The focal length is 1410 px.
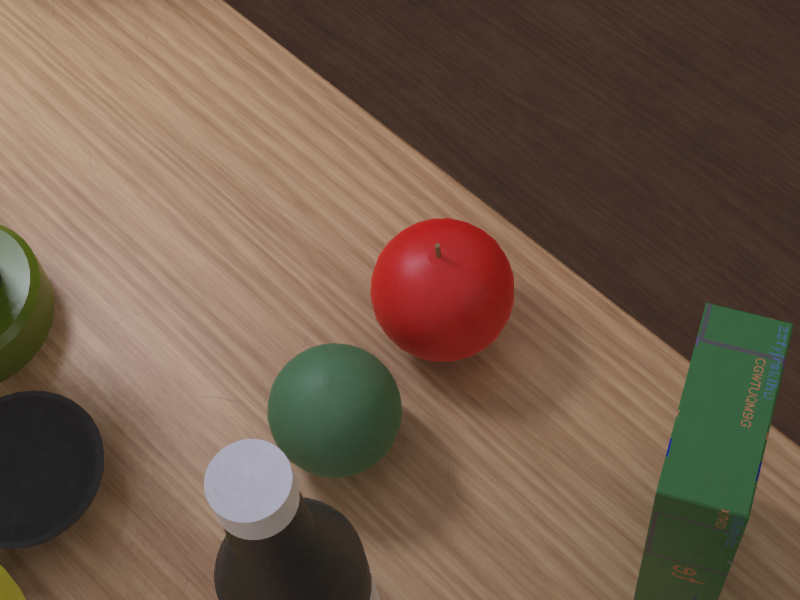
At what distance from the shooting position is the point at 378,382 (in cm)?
68.0

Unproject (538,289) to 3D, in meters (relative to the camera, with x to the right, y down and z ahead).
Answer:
(0.075, -0.006, 0.762)

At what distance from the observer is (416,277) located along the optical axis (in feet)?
2.280

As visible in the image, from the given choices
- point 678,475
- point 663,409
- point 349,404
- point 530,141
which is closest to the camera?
point 678,475

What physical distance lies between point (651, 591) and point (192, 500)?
0.241m

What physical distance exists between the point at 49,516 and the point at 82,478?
0.025m

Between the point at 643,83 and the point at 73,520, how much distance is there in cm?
105.8

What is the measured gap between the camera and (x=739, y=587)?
0.674 metres

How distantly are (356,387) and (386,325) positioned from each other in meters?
0.052

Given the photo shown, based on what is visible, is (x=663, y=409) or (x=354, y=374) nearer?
(x=354, y=374)

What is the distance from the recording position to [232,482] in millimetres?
472

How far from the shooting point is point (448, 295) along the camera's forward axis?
69.2 centimetres

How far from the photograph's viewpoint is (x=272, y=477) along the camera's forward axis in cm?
47.1

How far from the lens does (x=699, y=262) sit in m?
1.472

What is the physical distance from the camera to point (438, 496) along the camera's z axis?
2.326 ft

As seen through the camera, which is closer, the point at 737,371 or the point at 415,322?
the point at 737,371

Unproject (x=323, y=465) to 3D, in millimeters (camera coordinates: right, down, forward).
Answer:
(-37, 80, 679)
